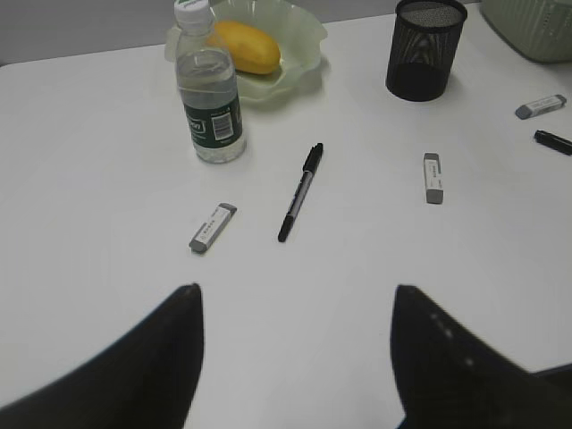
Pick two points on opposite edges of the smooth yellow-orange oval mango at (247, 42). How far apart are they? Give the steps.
Actual size ≈ 6.0 cm
Edges: (238, 70), (253, 26)
Size in pixels = √((253 − 238)² + (70 − 26)²) = 46 px
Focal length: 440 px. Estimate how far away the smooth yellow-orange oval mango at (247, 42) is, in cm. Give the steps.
Depth = focal length × actual size ÷ size in pixels = 440 × 6.0 ÷ 46 = 57.4 cm
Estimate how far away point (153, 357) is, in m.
0.083
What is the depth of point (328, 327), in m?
0.365
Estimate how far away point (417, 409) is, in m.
0.099
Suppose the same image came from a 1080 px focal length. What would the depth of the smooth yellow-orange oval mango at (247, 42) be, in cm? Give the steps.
Depth = focal length × actual size ÷ size in pixels = 1080 × 6.0 ÷ 46 = 140.9 cm
